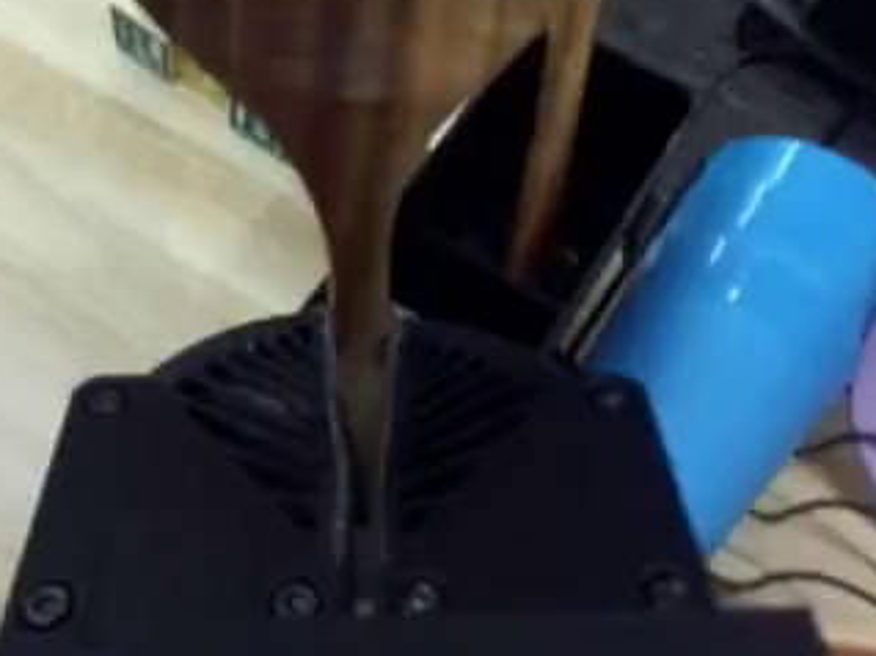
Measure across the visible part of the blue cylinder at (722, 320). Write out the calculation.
Real size: about 7.2 cm
Opposite edges: (636, 266), (841, 395)
Size in the image = sqrt((841 - 636)^2 + (395 - 266)^2) = 242 px
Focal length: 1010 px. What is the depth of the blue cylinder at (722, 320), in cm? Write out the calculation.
Depth = focal length * real size / size in the image = 1010 * 7.2 / 242 = 30.0 cm
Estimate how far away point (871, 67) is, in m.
1.49
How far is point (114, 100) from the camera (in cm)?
40.7
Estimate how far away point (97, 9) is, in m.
0.43
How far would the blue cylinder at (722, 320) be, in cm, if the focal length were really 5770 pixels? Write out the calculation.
Depth = focal length * real size / size in the image = 5770 * 7.2 / 242 = 171.7 cm
